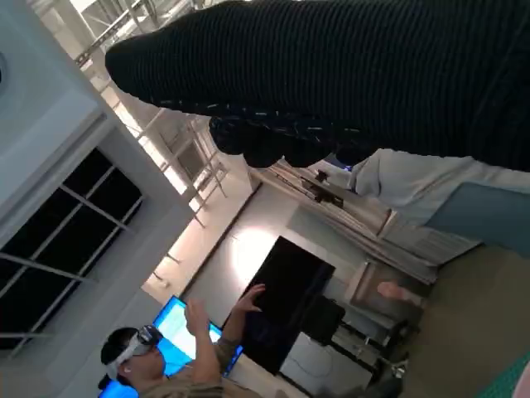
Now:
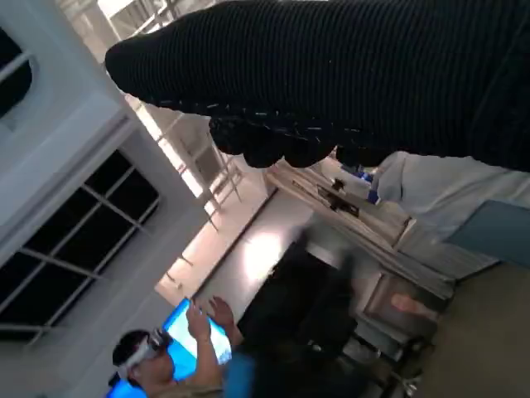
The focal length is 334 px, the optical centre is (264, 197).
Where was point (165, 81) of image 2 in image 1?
on the gripper
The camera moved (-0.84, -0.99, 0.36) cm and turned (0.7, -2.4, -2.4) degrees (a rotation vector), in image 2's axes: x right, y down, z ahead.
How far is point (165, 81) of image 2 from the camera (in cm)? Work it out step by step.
Match in image 1: it moves with the camera, so can't triangulate
Depth by eye ≈ 7.9 cm
